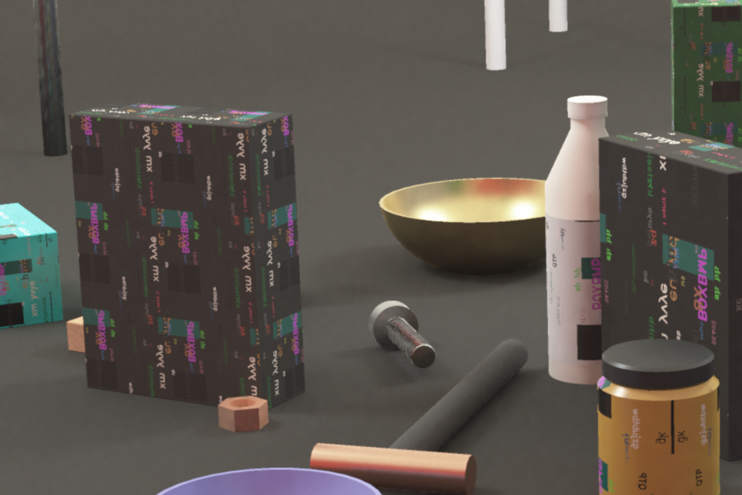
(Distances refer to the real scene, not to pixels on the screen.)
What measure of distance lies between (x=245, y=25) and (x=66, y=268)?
1.69m

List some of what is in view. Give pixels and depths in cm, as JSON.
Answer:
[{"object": "bowl", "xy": [471, 238], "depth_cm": 208.3}, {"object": "nut", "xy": [243, 414], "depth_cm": 170.5}]

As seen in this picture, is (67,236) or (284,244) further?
(67,236)

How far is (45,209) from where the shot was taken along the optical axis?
2.50 meters

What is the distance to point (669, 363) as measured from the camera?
1.48m

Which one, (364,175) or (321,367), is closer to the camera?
(321,367)

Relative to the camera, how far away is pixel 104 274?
1800 millimetres

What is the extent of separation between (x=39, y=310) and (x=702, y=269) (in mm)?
676

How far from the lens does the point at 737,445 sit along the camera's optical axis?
1.60 m

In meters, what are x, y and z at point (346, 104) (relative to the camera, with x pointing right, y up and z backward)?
(-0.032, 0.189, -3.076)

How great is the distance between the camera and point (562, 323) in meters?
1.79

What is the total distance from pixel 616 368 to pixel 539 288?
0.60m

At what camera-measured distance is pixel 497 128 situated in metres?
2.86

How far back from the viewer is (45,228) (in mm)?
2034

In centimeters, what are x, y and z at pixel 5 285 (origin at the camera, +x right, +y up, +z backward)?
(-31.7, -3.3, -201.2)

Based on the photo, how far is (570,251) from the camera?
1772 millimetres

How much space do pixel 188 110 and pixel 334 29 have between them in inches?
79.55

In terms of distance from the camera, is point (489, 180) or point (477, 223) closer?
point (477, 223)
